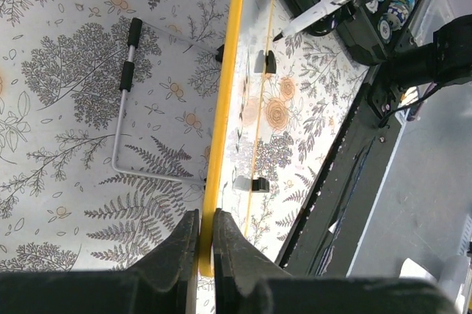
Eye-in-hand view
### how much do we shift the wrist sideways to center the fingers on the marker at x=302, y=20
right 2.3 in

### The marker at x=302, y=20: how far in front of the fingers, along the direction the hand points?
4.9 in

